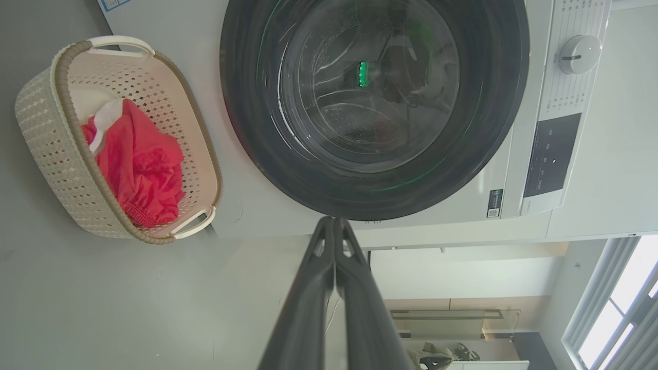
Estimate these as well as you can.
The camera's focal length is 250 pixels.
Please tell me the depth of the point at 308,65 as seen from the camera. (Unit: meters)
0.403
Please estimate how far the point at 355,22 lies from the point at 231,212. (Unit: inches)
17.6
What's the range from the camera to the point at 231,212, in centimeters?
56.1
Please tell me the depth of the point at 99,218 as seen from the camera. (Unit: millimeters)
293
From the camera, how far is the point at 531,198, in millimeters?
431
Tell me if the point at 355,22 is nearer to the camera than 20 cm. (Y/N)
N
